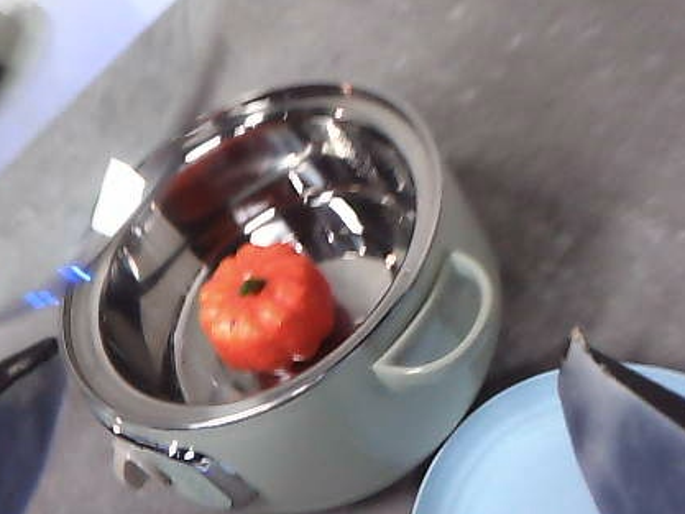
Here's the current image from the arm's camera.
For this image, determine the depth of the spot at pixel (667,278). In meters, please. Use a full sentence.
The camera sees the spot at pixel (667,278) at a depth of 0.445 m.
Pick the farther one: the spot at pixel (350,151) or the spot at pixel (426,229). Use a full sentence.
Of the spot at pixel (350,151) and the spot at pixel (426,229), the camera is farther from the spot at pixel (350,151).
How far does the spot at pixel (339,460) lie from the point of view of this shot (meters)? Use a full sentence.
The z-distance from the camera to the spot at pixel (339,460) is 0.379 m.
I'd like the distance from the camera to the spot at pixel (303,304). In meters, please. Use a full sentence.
Looking through the camera, the spot at pixel (303,304) is about 0.420 m away.
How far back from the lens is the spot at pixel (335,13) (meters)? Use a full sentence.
The depth of the spot at pixel (335,13) is 0.751 m.
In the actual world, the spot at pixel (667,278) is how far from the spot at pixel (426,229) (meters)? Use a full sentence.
The Euclidean distance from the spot at pixel (667,278) to the spot at pixel (426,229) measures 0.171 m.
